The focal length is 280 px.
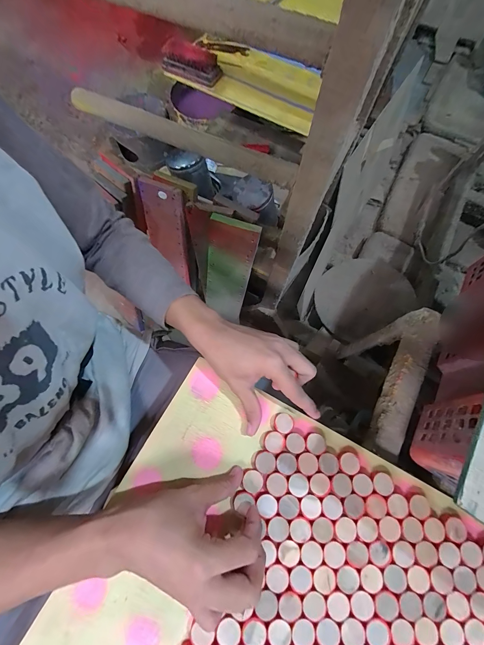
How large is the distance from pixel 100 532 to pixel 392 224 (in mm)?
1265

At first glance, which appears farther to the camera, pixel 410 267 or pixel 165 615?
pixel 410 267

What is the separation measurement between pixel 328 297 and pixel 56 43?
1977 mm

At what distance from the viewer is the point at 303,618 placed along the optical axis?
0.832ft

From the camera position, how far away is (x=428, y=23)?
1.520 meters

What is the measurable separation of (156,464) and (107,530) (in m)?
0.074

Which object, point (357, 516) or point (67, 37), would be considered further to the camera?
point (67, 37)

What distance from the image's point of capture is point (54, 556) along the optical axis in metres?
0.228

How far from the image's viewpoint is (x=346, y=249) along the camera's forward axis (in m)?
1.127

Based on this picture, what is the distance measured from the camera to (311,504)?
0.285 metres

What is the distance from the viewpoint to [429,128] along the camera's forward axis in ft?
4.528

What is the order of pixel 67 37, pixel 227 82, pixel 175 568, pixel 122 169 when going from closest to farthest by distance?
pixel 175 568, pixel 122 169, pixel 227 82, pixel 67 37

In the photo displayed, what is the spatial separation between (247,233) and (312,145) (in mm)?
187

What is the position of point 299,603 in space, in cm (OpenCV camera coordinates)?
(5.3, 26.3, 25.7)

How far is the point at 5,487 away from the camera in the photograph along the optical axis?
1.031 ft

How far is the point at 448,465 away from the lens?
25.6 cm

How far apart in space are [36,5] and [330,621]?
2.497m

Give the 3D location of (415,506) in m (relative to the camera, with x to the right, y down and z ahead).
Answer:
(0.180, 0.191, 0.286)

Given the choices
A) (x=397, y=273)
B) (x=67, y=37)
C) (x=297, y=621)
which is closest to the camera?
(x=297, y=621)

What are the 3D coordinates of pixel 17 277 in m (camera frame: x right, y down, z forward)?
(-0.166, -0.033, 0.203)

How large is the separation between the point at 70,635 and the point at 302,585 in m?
0.220

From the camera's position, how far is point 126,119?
416mm

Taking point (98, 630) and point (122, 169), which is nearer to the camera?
point (98, 630)
